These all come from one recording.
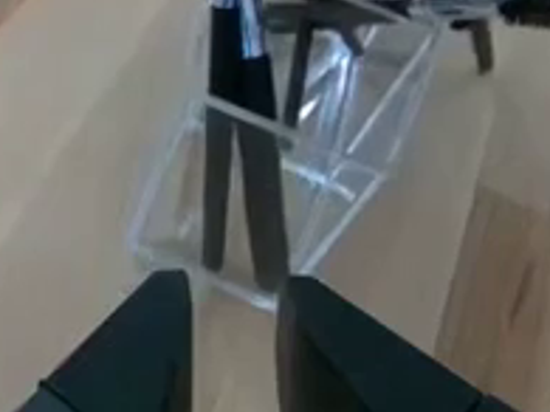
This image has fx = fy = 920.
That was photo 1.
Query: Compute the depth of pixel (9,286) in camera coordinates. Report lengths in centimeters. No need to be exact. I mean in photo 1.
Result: 26 centimeters.
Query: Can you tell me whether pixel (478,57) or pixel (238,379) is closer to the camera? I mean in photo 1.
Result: Pixel (238,379).
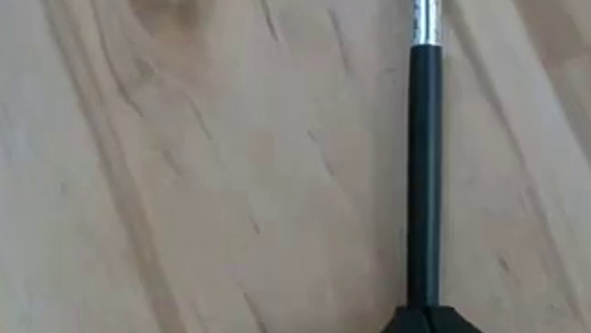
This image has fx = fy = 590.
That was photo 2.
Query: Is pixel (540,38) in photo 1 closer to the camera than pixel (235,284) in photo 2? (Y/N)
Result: N.
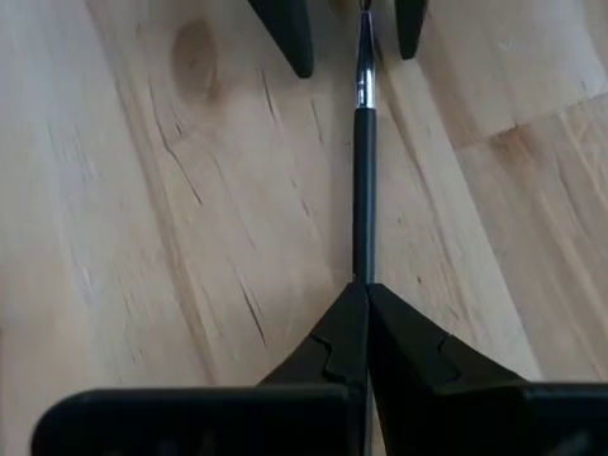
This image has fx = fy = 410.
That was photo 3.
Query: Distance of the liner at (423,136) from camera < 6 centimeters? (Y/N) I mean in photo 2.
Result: N.
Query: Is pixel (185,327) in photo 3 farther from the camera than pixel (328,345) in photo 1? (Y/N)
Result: Y.
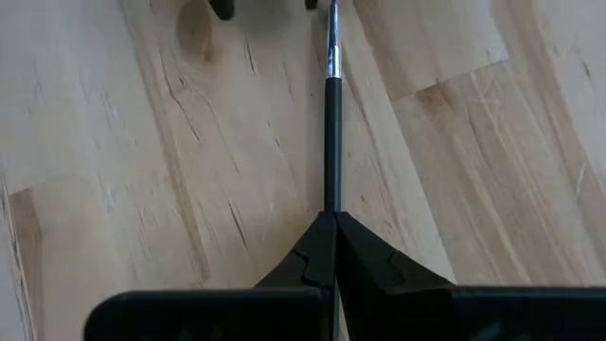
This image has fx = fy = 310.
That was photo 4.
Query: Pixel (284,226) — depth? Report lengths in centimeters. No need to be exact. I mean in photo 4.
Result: 12 centimeters.
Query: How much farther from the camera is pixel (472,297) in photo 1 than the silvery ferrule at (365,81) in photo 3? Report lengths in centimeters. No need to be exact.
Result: 20 centimeters.
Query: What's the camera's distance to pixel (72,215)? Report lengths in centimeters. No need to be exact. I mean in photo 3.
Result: 15 centimeters.
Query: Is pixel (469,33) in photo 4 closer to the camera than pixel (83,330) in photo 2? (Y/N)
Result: Y.
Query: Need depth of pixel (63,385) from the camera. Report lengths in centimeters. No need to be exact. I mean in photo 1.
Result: 7 centimeters.
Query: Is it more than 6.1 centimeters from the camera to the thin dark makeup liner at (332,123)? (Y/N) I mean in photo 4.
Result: Y.
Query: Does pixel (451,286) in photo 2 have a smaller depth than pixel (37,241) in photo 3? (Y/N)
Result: Y.
